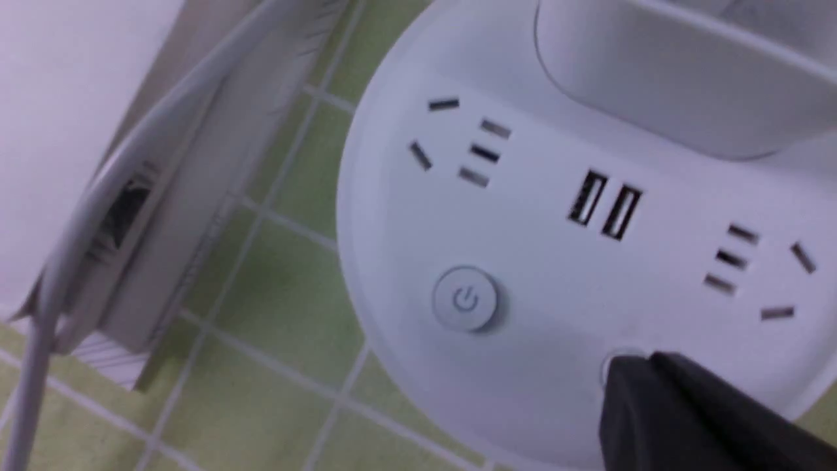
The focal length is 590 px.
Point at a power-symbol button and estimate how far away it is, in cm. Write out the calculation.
Position in the image: (465, 299)
Opposite edges: (462, 332), (467, 266)
Span in pixels = √((467 - 462)² + (332 - 266)²) = 66 px
True span ≈ 1.7 cm
Depth = focal length × true span / span in pixels = 590 × 1.7 / 66 = 15.2 cm
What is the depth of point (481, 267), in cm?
15.5
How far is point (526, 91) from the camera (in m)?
0.155
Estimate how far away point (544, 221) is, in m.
0.154
